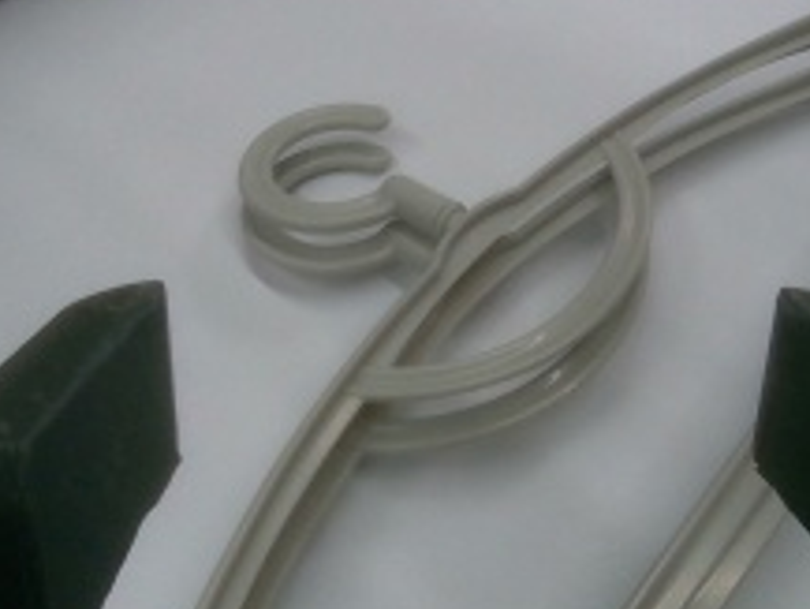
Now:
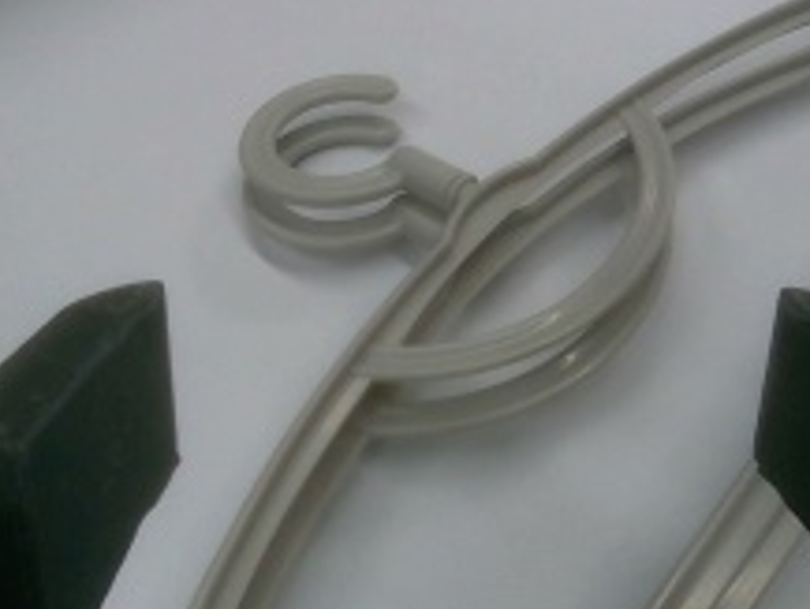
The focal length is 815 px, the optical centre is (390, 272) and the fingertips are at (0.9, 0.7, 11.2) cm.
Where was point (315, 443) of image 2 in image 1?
[311, 459]
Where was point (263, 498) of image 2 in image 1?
[261, 511]
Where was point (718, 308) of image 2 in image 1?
[693, 328]
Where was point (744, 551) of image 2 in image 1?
[713, 557]
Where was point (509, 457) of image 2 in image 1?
[496, 471]
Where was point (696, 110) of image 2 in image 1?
[673, 140]
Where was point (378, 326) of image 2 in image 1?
[371, 348]
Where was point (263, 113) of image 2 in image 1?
[261, 141]
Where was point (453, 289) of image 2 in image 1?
[442, 312]
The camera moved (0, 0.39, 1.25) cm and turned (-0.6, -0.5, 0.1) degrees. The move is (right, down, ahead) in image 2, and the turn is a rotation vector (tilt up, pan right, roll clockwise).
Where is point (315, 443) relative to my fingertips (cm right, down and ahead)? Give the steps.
Same point in image 1: (311, 459)
Lens distortion: small
Corrected for the turn = (311, 459) rotated by (0.6, 0.5, -0.1) degrees = (319, 450)
Shift in y = 450 - 443 = 7 px, too small to triangulate
Depth by eye ≈ 19.2 cm
Right of the camera = (x - centre x) × depth / focal length = (315 - 390) × 19.2 / 815 = -1.8 cm
Down from the camera = (y - centre y) × depth / focal length = (443 - 272) × 19.2 / 815 = 4.0 cm
Offset = (right, down, depth) - fingertips = (-1.8, 4.0, 19.2) - (0.9, 0.7, 11.2) = (-2.7, 3.3, 8.0) cm
Would closing now pinch that exact spot? no
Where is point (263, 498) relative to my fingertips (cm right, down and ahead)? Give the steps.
Same point in image 1: (261, 511)
Lens distortion: small
Corrected for the turn = (261, 511) rotated by (0.6, 0.5, -0.1) degrees = (269, 502)
Shift in x = 269 - 263 = 6 px, too small to triangulate
Depth by eye ≈ 18.5 cm
Right of the camera = (x - centre x) × depth / focal length = (263 - 390) × 18.5 / 815 = -2.9 cm
Down from the camera = (y - centre y) × depth / focal length = (498 - 272) × 18.5 / 815 = 5.1 cm
Offset = (right, down, depth) - fingertips = (-2.9, 5.1, 18.5) - (0.9, 0.7, 11.2) = (-3.8, 4.4, 7.3) cm
Would closing now pinch that exact spot? no
